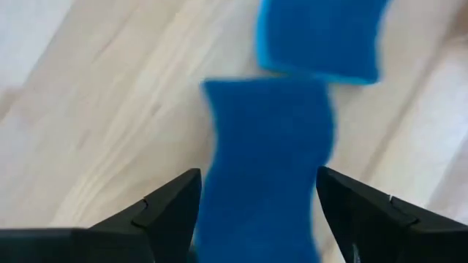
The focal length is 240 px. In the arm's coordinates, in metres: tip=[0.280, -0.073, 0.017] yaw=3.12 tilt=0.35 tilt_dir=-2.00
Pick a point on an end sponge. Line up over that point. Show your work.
End sponge: at (267, 168)
Where the gripper would land: (250, 168)
Gap right in the picture ≈ 0.009 m
Gap up in the picture ≈ 0.000 m
Picture right, in the arm's axes = (cos(yaw), sin(yaw)) = (cos(3.12), sin(3.12)) = (-1.000, 0.022)
Picture up, in the arm's axes = (-sin(yaw), cos(yaw)) = (-0.022, -1.000)
Move = gap right × picture right + gap up × picture up = 0.009 × (-1.000, 0.022) + 0.000 × (-0.022, -1.000) = (-0.009, 0.000) m
New position = tip + move = (0.280, -0.073) + (-0.009, 0.000) = (0.271, -0.073) m
Distance to move = √((-0.009)² + 0.000²) = 0.009 m
Lined up to begin with (within 0.02 m)? 0.009 < 0.02, so yes
